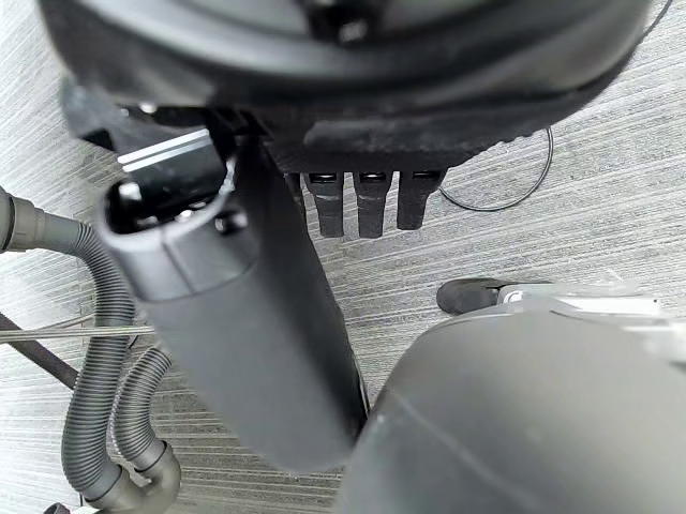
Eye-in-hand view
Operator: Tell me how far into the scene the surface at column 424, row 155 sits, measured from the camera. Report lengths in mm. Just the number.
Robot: 93
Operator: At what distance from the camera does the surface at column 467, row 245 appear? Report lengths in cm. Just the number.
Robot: 57
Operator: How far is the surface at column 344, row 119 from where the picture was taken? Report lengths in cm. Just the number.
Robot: 5
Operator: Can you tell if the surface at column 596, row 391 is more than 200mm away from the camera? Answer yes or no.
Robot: No
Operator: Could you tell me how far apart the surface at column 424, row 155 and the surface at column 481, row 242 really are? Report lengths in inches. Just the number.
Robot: 20
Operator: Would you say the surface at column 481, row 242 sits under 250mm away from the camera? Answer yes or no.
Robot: No
